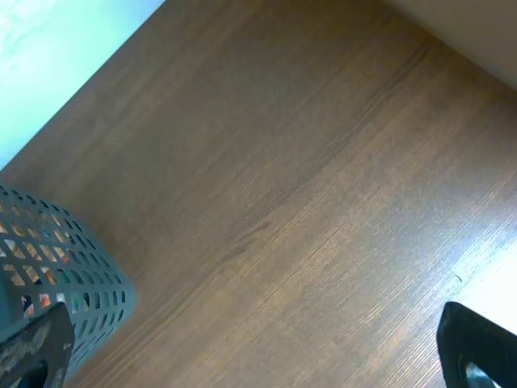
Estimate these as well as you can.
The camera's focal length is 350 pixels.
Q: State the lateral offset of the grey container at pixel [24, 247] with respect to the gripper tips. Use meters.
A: left by 0.243 m
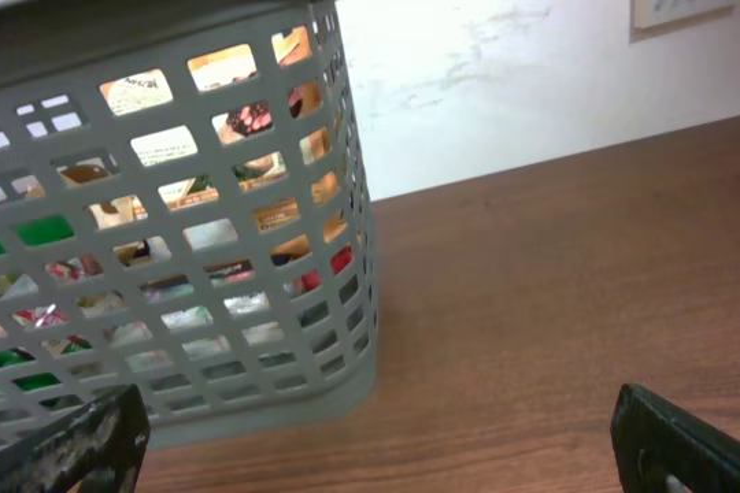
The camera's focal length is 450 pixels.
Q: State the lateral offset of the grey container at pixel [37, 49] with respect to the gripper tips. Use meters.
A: left by 0.133 m
